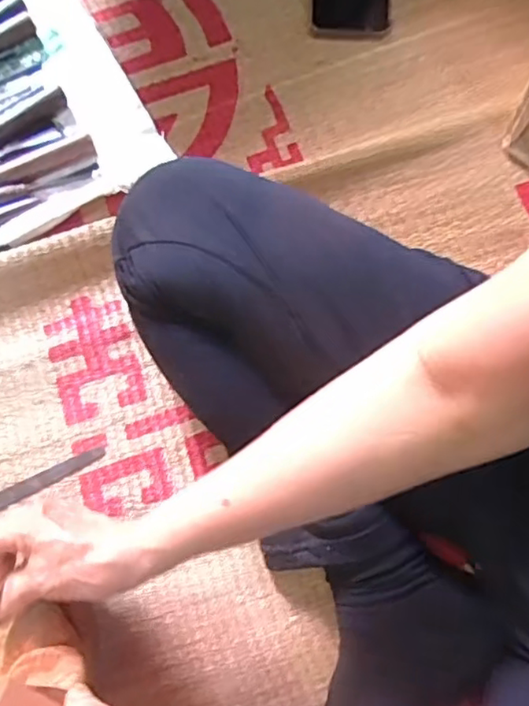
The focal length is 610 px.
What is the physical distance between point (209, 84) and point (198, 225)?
0.252 m

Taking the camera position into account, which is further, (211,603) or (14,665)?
(211,603)

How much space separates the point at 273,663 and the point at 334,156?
43.9cm

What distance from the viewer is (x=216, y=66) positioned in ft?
2.011

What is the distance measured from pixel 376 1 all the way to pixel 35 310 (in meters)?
0.721

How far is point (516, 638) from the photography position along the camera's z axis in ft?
1.290

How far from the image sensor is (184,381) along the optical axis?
1.477 feet

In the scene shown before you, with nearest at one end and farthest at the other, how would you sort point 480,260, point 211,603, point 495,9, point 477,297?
point 477,297 → point 211,603 → point 480,260 → point 495,9

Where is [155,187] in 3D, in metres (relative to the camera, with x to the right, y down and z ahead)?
(-0.081, -0.117, 0.437)

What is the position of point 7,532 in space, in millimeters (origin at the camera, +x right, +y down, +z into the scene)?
(-170, 119, 374)

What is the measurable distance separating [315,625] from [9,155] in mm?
485

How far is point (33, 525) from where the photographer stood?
37.3cm

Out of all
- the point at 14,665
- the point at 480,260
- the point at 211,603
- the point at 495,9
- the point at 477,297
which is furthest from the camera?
the point at 495,9

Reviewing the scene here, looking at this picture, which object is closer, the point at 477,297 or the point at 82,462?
the point at 477,297

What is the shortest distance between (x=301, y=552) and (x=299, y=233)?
0.232m

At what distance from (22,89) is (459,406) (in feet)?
1.629

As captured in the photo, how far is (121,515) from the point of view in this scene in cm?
48.4

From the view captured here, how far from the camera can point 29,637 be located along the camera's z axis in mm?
394

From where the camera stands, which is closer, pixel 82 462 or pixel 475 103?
pixel 82 462

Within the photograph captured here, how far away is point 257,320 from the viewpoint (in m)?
0.420

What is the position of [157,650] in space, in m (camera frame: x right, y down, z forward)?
(-0.086, 0.234, 0.460)

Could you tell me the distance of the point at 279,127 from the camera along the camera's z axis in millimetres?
605

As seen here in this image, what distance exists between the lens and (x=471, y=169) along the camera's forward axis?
0.618 m
